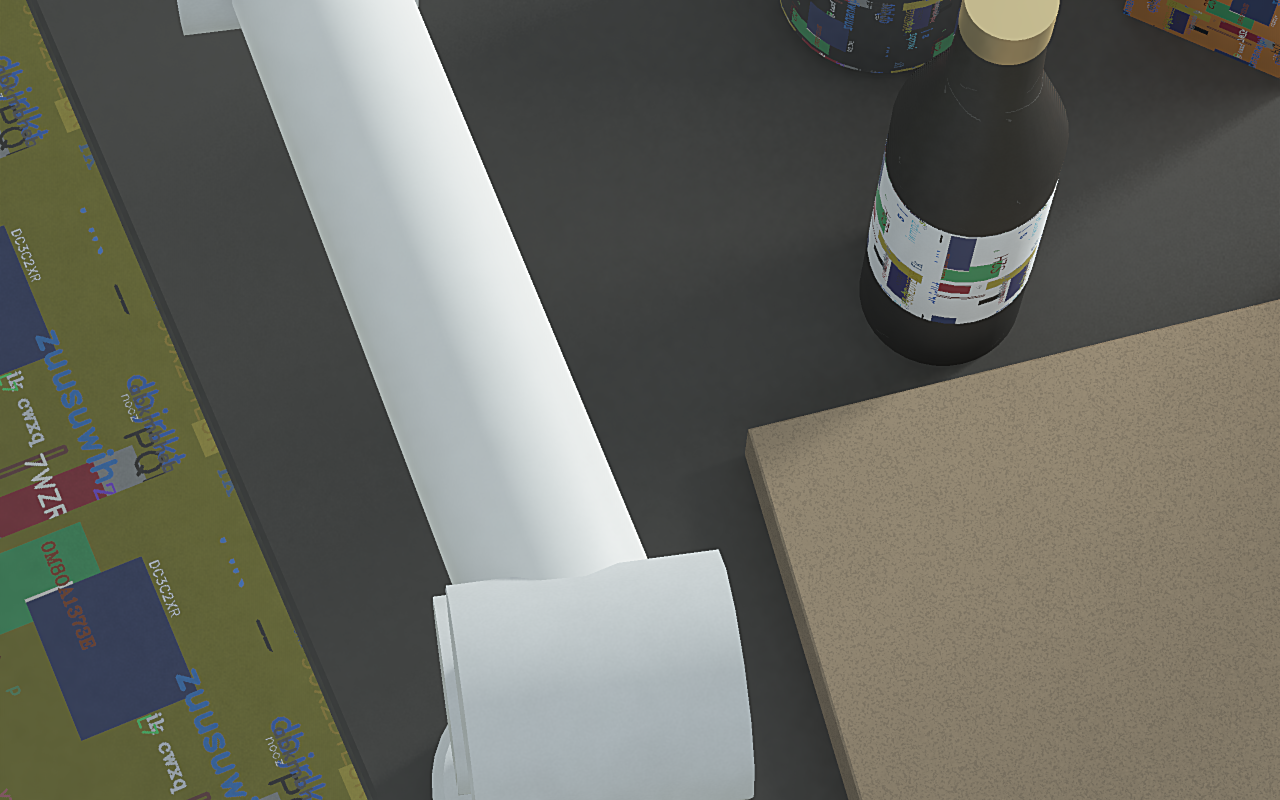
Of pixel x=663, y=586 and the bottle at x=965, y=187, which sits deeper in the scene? The bottle at x=965, y=187 is further away.
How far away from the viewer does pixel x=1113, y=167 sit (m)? Close to 1.41 m.
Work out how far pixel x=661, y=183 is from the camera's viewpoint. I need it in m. The camera is 1.40 m from pixel x=661, y=183.
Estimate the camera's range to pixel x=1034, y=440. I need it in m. Roughly 1.34 m from the viewpoint.
